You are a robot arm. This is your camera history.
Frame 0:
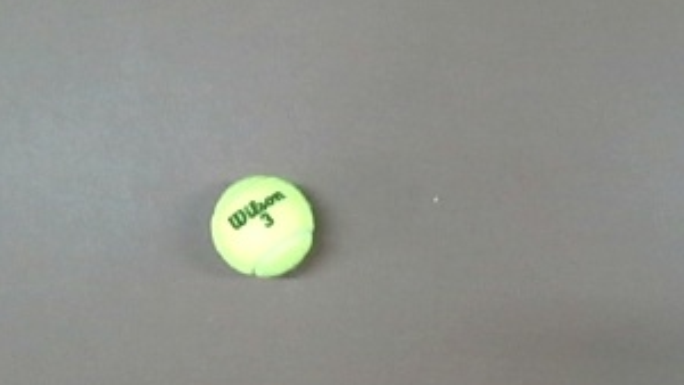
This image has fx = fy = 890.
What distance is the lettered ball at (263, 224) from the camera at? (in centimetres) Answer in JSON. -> {"answer_cm": 57.4}
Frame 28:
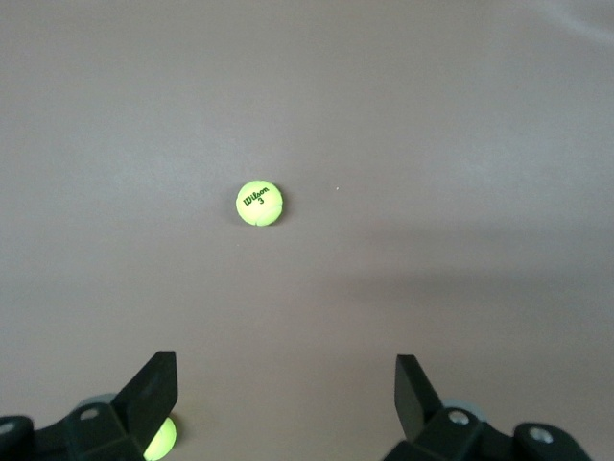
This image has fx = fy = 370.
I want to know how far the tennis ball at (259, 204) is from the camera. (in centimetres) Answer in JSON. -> {"answer_cm": 53.3}
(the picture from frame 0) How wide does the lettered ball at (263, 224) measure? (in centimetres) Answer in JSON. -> {"answer_cm": 6.9}
